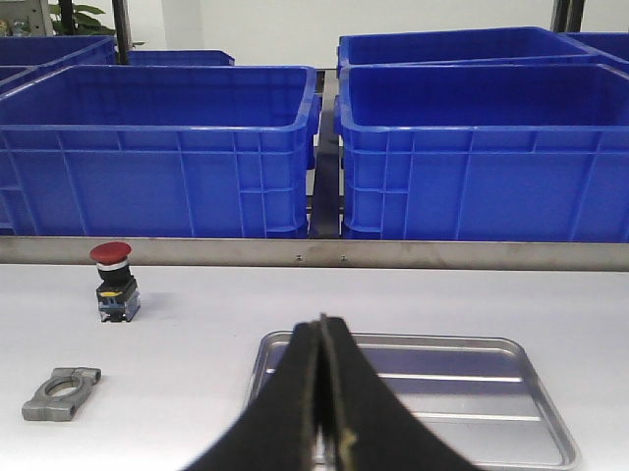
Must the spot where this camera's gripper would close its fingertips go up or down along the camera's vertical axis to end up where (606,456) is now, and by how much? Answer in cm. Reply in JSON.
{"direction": "down", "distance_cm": 12.9}

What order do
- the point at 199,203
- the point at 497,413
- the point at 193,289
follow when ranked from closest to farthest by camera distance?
the point at 497,413 < the point at 193,289 < the point at 199,203

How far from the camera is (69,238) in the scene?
2.030ft

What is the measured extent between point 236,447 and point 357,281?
20.15 inches

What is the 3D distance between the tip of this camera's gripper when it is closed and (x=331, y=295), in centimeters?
43.0

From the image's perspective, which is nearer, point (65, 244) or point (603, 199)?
point (603, 199)

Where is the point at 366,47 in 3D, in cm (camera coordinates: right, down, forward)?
(12.0, -39.1, 107.2)

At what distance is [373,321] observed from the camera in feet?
1.623

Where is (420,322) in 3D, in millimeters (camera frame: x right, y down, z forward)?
(110, 99, 492)

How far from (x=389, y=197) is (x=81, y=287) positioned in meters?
0.378

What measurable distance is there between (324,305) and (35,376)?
0.276 m

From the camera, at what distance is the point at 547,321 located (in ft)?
1.614

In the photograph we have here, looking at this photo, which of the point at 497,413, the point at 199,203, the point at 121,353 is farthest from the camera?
the point at 199,203

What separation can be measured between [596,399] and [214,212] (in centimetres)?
43.5

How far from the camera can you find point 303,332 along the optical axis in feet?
0.350

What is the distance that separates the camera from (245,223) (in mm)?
605

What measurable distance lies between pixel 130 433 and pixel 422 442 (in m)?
0.351

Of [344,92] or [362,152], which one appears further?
[344,92]

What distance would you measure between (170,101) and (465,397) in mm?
676

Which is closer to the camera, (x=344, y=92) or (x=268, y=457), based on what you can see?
(x=268, y=457)

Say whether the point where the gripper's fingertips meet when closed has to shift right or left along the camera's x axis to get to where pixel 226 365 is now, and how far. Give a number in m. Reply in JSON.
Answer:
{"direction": "left", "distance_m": 0.079}

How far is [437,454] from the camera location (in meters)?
0.064

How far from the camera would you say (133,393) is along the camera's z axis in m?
0.400

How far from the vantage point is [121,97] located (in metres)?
0.838

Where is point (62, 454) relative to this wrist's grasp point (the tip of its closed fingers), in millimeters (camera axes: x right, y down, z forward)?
(-178, 130, 226)

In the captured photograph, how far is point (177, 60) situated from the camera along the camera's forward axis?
2.043 metres

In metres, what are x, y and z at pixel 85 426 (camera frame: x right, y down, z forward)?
(-0.170, 0.152, 0.367)
